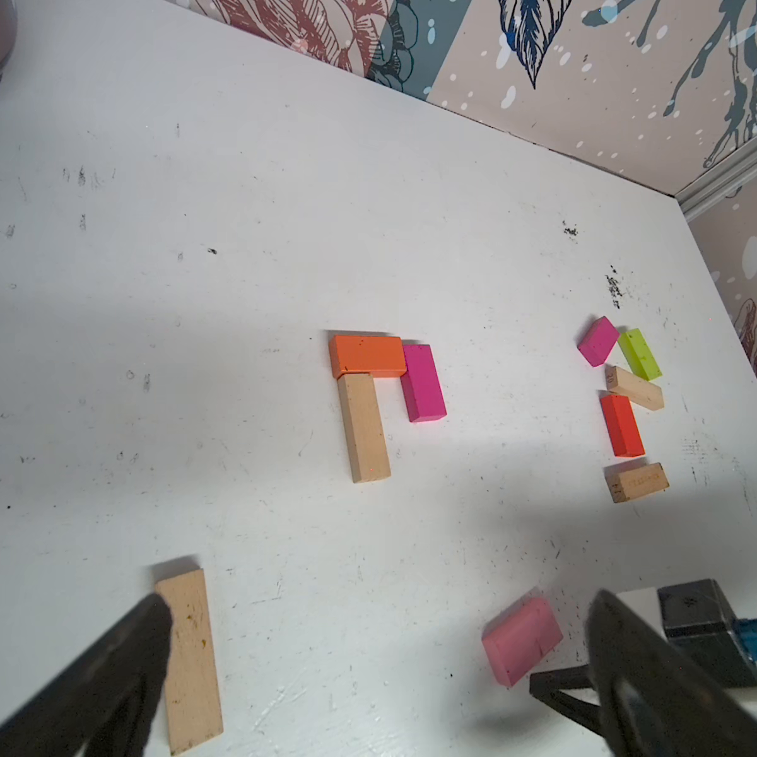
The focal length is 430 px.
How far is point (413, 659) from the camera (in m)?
0.282
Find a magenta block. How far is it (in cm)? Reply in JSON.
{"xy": [599, 340], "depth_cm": 48.1}
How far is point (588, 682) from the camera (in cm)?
26.4
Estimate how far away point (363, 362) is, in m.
0.332
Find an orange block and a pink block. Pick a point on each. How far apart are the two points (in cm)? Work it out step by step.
Orange block: pixel (372, 356), depth ≈ 33.8 cm
Pink block: pixel (527, 634), depth ≈ 30.9 cm
Offset across the image ≈ 22.2 cm
Depth offset = 33.8 - 30.9 = 2.9 cm
Straight-line distance = √(offset across the image² + depth offset²) = √(22.2² + 2.9²) = 22.4 cm
